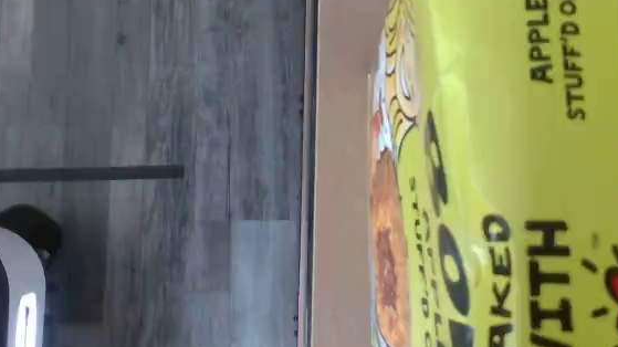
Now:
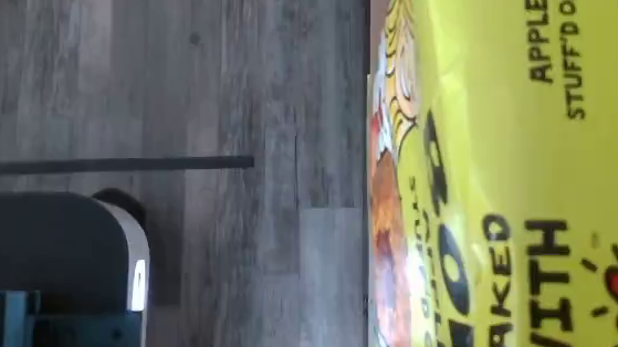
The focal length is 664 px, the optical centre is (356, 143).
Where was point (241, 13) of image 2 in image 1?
[172, 13]
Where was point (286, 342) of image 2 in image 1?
out of view
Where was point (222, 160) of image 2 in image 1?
[149, 170]
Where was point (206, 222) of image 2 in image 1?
[131, 236]
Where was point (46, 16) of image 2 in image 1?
out of view
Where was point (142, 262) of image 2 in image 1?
[30, 295]
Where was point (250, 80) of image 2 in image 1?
[180, 84]
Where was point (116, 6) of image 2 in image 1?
[38, 4]
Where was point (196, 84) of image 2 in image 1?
[122, 88]
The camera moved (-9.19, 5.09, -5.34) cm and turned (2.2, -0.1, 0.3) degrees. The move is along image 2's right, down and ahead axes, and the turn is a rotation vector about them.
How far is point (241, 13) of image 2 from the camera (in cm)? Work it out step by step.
Same point in image 1: (172, 13)
Lens distortion: small
Without the rotation = (172, 13) rotated by (-2.2, 0.1, -0.3) degrees = (174, 40)
Disparity in x = 174 - 241 = -67 px
Pixels from centre = 174 - 356 = -182 px
Depth = (focal length * move right - pixels from centre * move ahead) / disparity = (664 * (-9.19) - (-182) * (-5.34)) / (-67) = (-6102.16 - 971.88) / (-67) = -7074.04 / (-67) = 105.6 cm
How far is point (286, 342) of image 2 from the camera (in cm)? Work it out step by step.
Same point in image 1: out of view, so can't triangulate
Depth by eye: about 97.3 cm
